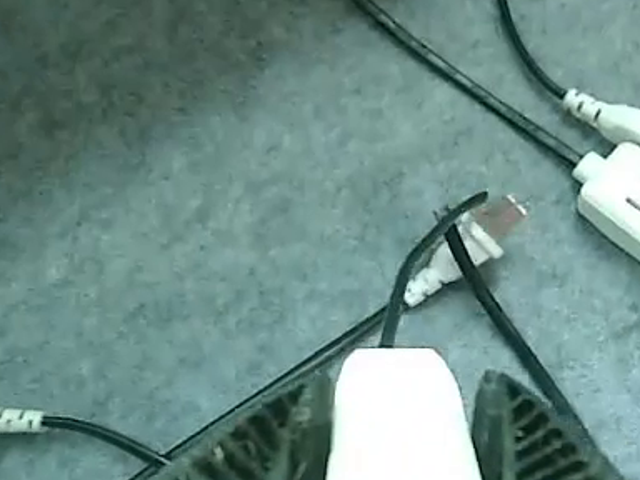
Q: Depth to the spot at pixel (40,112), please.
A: 12.9 inches
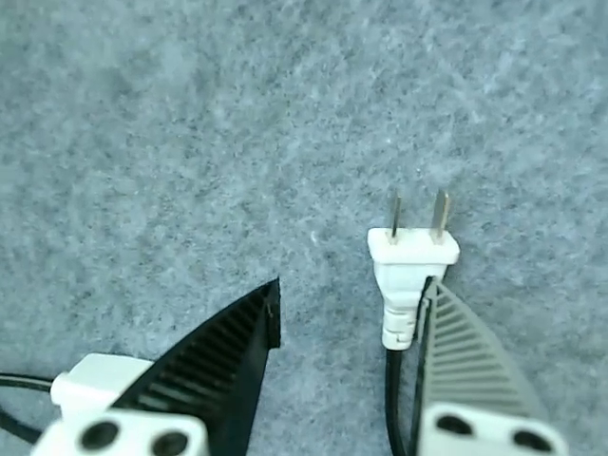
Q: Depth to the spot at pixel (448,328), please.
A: 4.0 inches
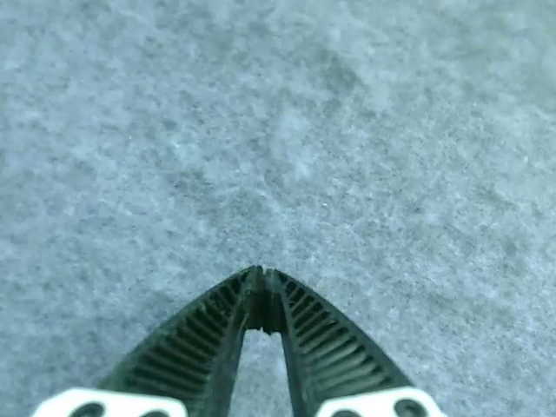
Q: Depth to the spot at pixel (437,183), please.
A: 5.8 inches
